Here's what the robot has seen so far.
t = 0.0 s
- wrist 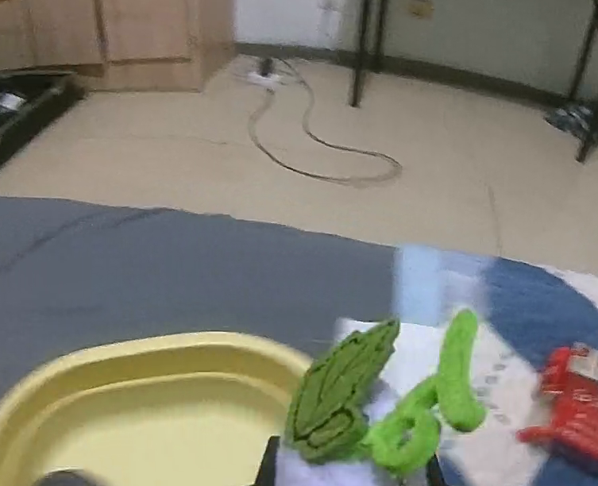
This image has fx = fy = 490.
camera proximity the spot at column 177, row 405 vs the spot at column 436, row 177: the spot at column 177, row 405
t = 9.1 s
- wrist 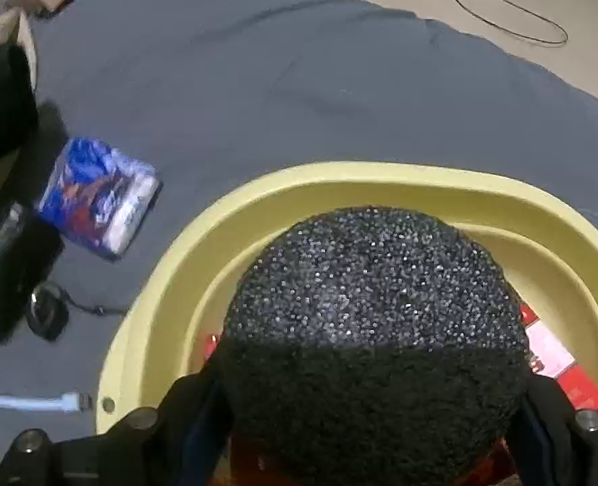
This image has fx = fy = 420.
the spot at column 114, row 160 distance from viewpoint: 24.0 centimeters
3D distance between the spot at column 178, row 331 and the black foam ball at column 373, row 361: 13.6 centimeters
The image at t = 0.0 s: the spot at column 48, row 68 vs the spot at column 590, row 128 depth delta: 30.6 centimeters
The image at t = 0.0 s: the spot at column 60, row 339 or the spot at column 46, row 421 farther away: the spot at column 60, row 339
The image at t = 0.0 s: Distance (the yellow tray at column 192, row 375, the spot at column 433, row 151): 129.0 centimeters
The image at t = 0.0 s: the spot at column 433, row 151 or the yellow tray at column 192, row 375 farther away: the spot at column 433, row 151
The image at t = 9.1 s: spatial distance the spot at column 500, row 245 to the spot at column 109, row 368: 20.6 centimeters
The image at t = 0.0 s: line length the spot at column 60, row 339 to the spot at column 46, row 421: 8.7 centimeters
